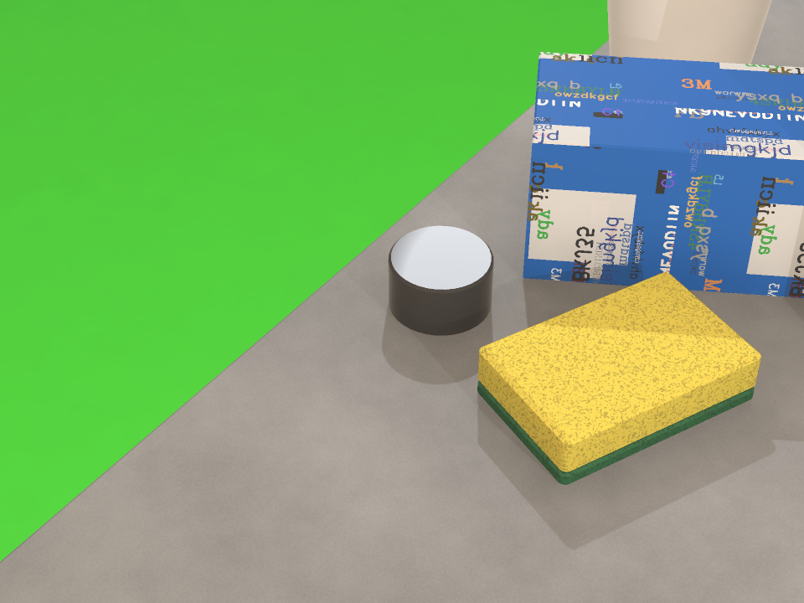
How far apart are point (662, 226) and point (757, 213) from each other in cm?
3.8

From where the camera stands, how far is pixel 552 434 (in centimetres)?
55.8

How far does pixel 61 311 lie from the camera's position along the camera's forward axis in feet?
6.703

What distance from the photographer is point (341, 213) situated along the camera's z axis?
86.77 inches

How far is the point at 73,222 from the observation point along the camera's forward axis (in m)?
2.187

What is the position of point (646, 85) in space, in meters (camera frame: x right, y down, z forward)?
(0.102, -0.090, 0.638)

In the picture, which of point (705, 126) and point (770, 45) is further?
point (770, 45)

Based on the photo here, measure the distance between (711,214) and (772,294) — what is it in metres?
0.050

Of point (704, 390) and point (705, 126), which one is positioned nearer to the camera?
point (704, 390)

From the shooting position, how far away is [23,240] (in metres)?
2.155

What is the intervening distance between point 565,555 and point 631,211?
0.511 feet

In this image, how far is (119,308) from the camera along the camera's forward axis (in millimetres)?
2047

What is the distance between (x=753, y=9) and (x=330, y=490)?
299 mm

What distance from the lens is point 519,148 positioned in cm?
72.8

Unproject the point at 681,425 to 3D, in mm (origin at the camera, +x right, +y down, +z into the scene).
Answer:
(106, 47, 584)

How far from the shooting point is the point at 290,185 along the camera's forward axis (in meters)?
2.254

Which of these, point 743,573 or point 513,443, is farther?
point 513,443

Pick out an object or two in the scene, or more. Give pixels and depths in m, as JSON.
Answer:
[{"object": "sponge", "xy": [615, 376], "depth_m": 0.576}]
